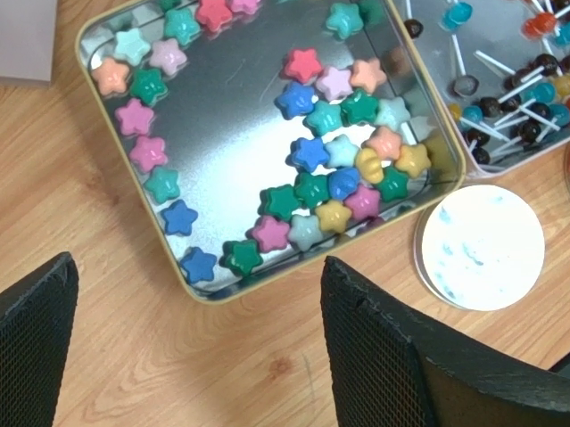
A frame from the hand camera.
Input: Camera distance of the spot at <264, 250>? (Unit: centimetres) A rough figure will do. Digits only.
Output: 38
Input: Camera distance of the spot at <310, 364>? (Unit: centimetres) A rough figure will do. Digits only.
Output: 40
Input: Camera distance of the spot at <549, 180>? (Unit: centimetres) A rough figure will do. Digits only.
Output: 43
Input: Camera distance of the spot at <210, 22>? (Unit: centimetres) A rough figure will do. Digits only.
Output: 37
